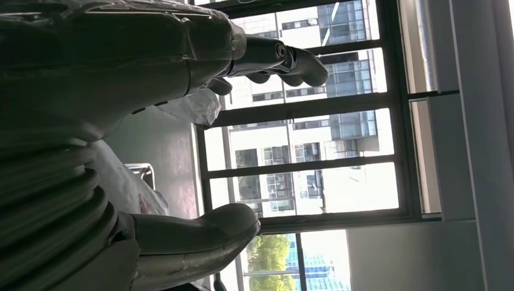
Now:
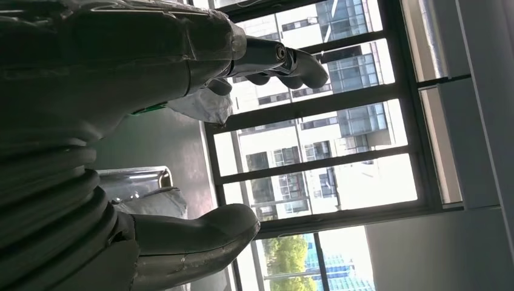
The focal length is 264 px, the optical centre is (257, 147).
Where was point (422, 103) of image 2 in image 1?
[411, 115]
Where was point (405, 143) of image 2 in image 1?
[392, 152]
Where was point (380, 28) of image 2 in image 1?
[377, 37]
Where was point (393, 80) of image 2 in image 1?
[385, 90]
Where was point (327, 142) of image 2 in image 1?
[317, 144]
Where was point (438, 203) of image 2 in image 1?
[418, 212]
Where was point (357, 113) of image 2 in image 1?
[349, 118]
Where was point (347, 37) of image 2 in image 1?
[345, 43]
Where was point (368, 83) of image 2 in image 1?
[362, 89]
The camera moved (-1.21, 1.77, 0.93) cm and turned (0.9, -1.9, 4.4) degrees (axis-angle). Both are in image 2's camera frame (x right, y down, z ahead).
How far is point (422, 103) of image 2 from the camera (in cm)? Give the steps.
In image 1: (411, 115)
Lens distortion: small
Without the rotation = (411, 115) rotated by (-0.9, 1.9, -4.4) degrees = (420, 106)
Parallax in y = 106 - 103 = 3 px, too small to triangulate
Depth: about 275.5 cm
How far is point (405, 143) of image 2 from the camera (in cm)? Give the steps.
In image 1: (392, 152)
Lens distortion: small
Without the rotation = (392, 152) rotated by (-0.9, 1.9, -4.4) degrees = (403, 145)
Parallax in x = 403 - 405 = -2 px, too small to triangulate
Depth: about 281.6 cm
